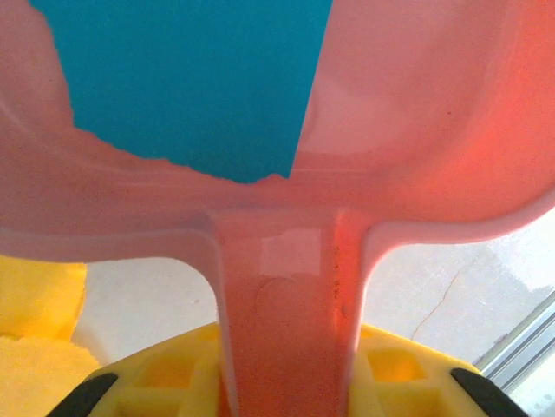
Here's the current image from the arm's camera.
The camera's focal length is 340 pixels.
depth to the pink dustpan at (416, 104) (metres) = 0.091
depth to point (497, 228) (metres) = 0.065
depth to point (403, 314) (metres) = 0.172
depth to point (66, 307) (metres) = 0.109
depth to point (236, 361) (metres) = 0.065
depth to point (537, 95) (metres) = 0.077
